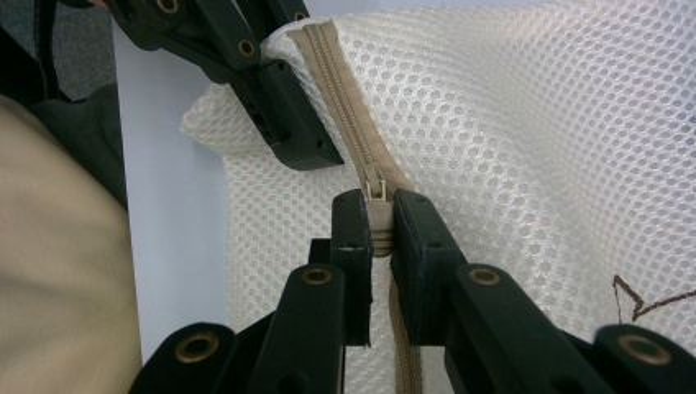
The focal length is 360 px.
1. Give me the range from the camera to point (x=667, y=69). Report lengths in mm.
Approximately 144 millimeters
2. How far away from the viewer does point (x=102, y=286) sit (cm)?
Approximately 20 centimeters
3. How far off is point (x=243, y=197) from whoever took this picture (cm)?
Approximately 15 centimeters
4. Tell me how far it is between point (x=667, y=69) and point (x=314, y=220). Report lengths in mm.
Approximately 155 millimeters
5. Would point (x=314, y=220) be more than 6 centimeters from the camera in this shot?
Yes
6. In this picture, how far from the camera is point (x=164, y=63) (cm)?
Approximately 17 centimeters
